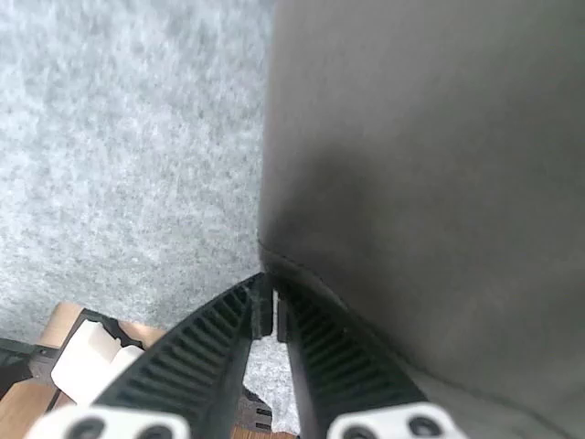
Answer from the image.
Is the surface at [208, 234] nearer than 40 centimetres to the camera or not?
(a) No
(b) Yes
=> b
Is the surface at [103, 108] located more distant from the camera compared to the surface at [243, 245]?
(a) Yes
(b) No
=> b
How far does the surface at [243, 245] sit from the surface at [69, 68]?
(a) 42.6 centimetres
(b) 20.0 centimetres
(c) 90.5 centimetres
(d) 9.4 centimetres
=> d
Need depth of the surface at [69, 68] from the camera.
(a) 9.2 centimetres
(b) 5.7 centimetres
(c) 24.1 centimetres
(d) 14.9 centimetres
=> d
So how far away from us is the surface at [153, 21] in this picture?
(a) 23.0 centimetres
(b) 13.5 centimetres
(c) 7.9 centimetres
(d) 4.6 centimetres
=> b
